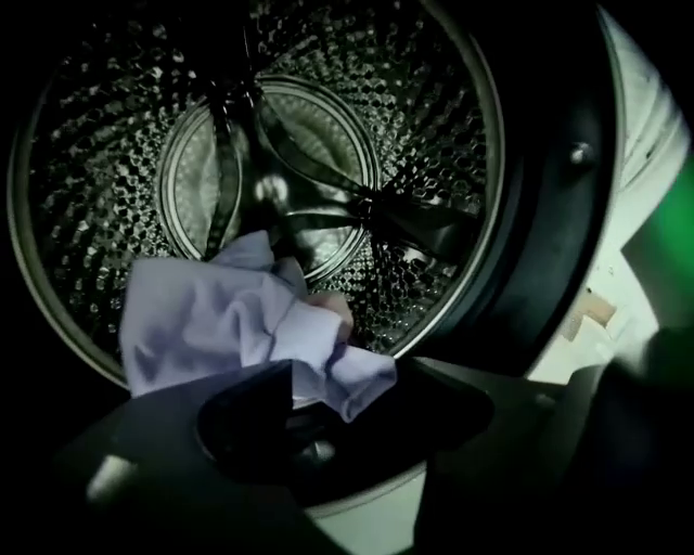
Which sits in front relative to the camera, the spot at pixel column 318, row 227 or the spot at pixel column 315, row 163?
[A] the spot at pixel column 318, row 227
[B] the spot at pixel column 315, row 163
B
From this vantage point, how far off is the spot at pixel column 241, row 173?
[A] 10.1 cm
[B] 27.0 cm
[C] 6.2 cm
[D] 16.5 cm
B
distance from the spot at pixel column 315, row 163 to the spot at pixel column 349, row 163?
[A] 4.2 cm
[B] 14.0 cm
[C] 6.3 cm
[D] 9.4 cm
D
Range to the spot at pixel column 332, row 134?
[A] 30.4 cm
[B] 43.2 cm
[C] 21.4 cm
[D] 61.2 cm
A
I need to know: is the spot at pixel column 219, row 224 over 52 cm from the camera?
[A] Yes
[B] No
B
